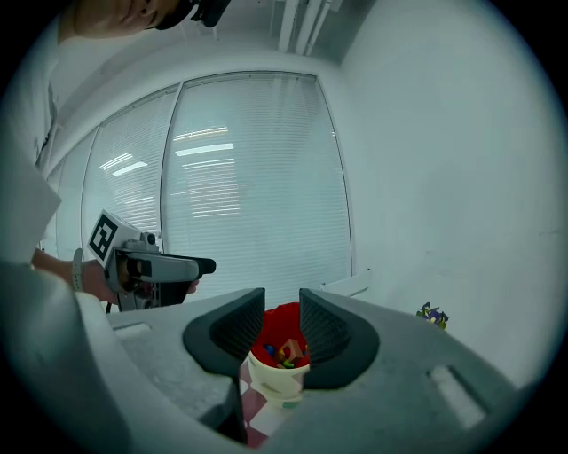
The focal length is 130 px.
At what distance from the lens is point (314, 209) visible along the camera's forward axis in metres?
0.733

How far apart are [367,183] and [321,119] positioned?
536 millimetres

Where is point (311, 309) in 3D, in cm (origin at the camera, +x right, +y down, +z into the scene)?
(2.1, 6.1, 8.6)

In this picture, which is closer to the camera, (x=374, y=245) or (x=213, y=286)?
(x=213, y=286)

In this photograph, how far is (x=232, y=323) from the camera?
59mm

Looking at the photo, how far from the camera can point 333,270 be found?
742 millimetres

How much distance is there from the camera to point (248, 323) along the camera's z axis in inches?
2.97

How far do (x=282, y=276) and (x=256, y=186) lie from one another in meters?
0.500

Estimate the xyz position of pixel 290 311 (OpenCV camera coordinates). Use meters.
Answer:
(0.020, 0.222, 0.308)

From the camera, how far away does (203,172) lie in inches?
25.24

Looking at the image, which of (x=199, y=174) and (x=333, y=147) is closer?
(x=199, y=174)

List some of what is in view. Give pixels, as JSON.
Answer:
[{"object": "toy blocks", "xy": [285, 354]}]

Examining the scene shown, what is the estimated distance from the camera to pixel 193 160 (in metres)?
0.630

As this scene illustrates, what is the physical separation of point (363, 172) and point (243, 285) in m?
0.974

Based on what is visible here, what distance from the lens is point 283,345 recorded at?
0.927 ft

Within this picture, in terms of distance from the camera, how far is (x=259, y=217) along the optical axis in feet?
2.253

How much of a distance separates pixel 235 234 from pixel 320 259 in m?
0.486
